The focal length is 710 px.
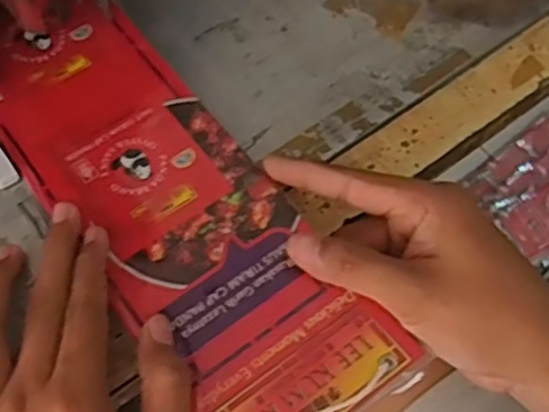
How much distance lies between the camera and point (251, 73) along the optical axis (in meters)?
0.410

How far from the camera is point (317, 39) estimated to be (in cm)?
42.5

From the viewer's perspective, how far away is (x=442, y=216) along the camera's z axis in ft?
1.111

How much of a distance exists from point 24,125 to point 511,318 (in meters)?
0.268

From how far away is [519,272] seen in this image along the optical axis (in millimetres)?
328

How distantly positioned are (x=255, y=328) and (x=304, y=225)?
0.059m

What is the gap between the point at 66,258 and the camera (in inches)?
13.19

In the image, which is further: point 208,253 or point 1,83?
point 1,83

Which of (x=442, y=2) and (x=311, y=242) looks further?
(x=442, y=2)

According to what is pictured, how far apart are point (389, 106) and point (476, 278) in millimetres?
124

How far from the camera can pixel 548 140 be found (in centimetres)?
143.4

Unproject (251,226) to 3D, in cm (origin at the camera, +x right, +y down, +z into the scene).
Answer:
(-1.2, 1.1, 36.3)

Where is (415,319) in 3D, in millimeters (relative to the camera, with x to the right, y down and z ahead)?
(64, 52, 329)

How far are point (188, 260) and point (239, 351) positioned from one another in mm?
54

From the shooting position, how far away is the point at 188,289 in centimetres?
34.4

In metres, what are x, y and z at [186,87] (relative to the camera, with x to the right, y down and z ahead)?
(-0.050, -0.068, 0.401)

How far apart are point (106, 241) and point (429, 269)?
0.506 feet

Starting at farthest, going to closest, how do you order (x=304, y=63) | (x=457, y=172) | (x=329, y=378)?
(x=457, y=172) → (x=304, y=63) → (x=329, y=378)

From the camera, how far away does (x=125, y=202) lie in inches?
14.47

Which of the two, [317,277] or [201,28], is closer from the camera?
[317,277]

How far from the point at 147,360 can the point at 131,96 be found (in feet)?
0.519

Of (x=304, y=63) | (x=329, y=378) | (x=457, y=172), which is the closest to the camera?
(x=329, y=378)

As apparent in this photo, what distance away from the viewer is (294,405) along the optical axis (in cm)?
32.1
